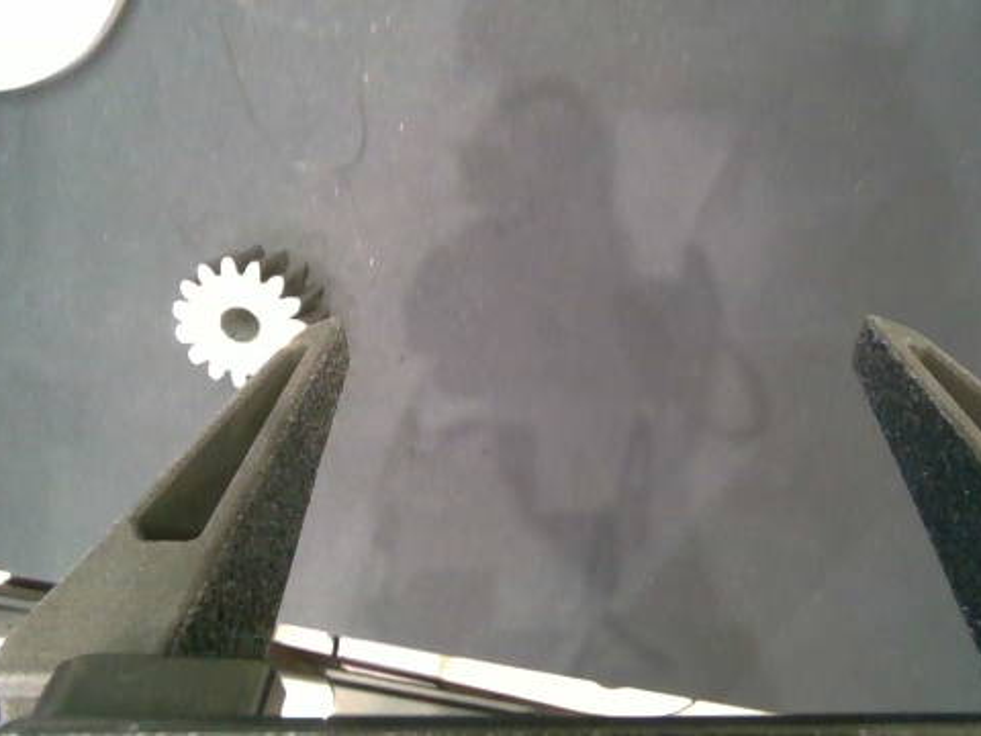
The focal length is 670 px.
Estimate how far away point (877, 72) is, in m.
0.251
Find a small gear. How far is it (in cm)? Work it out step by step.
Pixel: (252, 303)
Endpoints: (189, 352), (293, 263)
Size in the image = sqrt((293 - 189)^2 + (352 - 263)^2) = 137 px
Real size: about 5.4 cm
Distance = focal length * real size / size in the image = 670 * 5.4 / 137 = 26.4 cm
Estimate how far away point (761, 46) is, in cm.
24.8
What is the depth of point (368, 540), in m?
0.321
